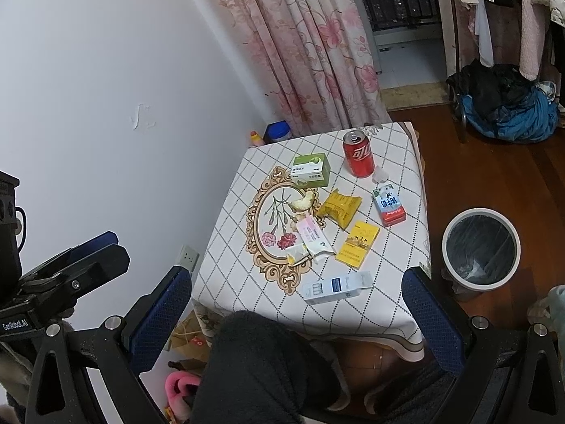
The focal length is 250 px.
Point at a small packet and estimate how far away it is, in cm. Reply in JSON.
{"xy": [340, 207], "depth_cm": 56.8}
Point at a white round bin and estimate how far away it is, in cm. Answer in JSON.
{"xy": [480, 243], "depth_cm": 65.5}
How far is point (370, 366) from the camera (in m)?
0.706
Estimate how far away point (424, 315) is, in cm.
8.4
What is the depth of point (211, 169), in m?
1.075
